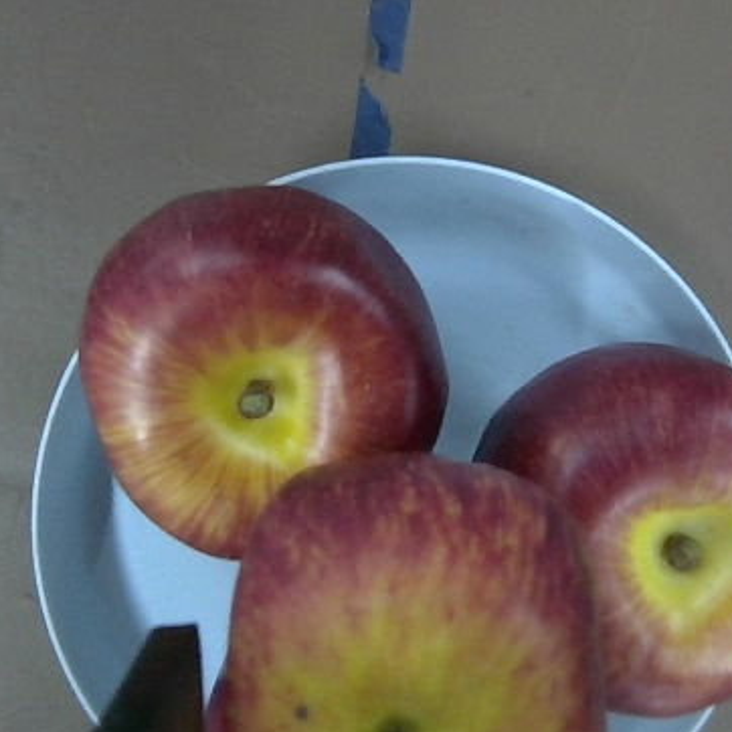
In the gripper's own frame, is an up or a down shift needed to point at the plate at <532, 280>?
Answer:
Up.
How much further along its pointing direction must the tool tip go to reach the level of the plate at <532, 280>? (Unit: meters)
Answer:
0.084 m.
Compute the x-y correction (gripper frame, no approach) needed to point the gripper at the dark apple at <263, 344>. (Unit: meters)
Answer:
Left 0.038 m / up 0.050 m.
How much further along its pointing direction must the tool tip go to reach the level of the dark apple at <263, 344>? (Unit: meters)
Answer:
0.015 m.
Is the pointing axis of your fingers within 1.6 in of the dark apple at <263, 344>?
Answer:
No.
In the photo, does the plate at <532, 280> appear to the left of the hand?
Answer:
No.
